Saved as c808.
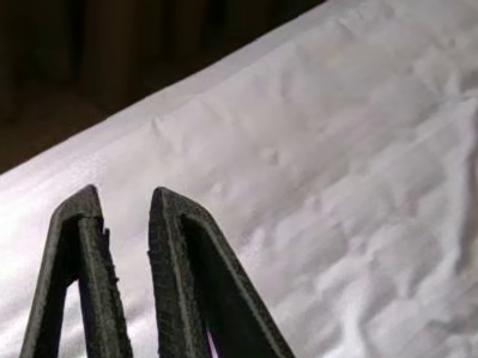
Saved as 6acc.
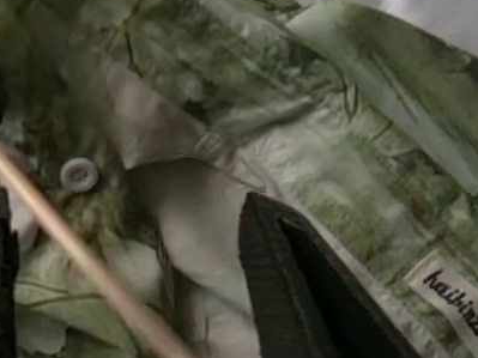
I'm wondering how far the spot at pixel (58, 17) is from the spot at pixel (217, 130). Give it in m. around 0.073 metres
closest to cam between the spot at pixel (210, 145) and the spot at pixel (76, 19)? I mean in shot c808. the spot at pixel (210, 145)
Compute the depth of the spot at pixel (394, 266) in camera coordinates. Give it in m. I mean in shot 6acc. around 0.291 metres
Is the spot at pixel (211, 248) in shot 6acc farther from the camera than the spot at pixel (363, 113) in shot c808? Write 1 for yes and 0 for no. 0
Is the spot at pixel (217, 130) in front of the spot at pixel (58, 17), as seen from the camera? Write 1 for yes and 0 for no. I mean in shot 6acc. 0
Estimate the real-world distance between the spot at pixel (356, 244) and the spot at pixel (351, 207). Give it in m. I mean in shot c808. around 0.044 metres
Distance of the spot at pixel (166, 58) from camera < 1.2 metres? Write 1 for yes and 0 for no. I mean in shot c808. 0
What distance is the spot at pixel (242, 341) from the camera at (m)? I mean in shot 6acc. around 0.288 metres
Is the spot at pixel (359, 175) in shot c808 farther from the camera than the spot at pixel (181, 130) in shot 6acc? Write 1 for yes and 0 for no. 1
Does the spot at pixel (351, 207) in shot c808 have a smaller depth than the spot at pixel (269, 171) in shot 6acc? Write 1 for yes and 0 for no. 0
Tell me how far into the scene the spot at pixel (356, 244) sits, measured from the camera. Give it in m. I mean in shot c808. around 0.771 metres
